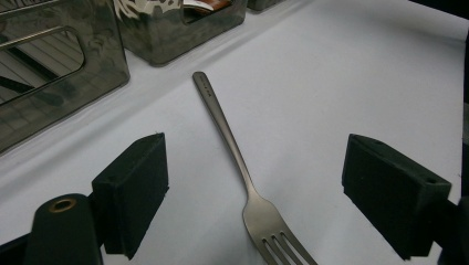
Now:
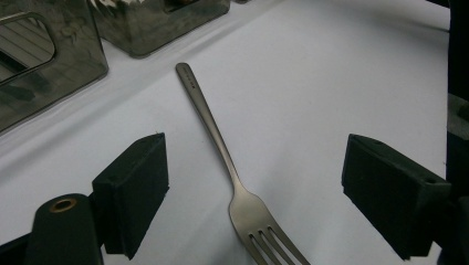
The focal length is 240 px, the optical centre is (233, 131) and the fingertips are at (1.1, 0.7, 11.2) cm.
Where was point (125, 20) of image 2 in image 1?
[147, 31]
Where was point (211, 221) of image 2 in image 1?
[222, 224]
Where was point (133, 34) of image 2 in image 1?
[153, 44]
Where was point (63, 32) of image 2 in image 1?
[92, 44]
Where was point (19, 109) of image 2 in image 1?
[49, 114]
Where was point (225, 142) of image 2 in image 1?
[240, 149]
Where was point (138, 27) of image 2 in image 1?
[159, 37]
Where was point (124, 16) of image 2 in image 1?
[146, 26]
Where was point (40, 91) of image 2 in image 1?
[68, 97]
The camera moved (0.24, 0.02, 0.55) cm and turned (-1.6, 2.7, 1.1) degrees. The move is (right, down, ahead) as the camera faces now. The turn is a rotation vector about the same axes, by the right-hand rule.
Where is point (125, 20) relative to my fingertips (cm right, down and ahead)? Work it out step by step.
Same point in image 1: (147, 31)
Lens distortion: small
Corrected for the turn = (147, 31) rotated by (1.6, -2.7, -1.1) degrees = (131, 23)
Shift in x = 131 - 125 = 6 px, too small to triangulate
Depth by eye ≈ 19.0 cm
Right of the camera = (x - centre x) · depth / focal length = (125 - 233) · 19.0 / 240 = -8.6 cm
Down from the camera = (y - centre y) · depth / focal length = (20 - 131) · 19.0 / 240 = -8.8 cm
From the fingertips = (right, down, depth) - fingertips = (-8.6, -8.8, 19.0) - (1.1, 0.7, 11.2) = (-9.7, -9.5, 7.8) cm
Between the fingers? no
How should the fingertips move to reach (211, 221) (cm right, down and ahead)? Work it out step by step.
Same point in image 1: (222, 224)
Lens distortion: small
Corrected for the turn = (222, 224) rotated by (1.6, -2.7, -1.1) degrees = (213, 217)
Shift in y = 217 - 221 = -4 px, too small to triangulate
Depth by eye ≈ 13.5 cm
Right of the camera = (x - centre x) · depth / focal length = (211 - 233) · 13.5 / 240 = -1.2 cm
Down from the camera = (y - centre y) · depth / focal length = (221 - 131) · 13.5 / 240 = 5.1 cm
From the fingertips = (right, down, depth) - fingertips = (-1.2, 5.1, 13.5) - (1.1, 0.7, 11.2) = (-2.3, 4.4, 2.3) cm
Between the fingers? no
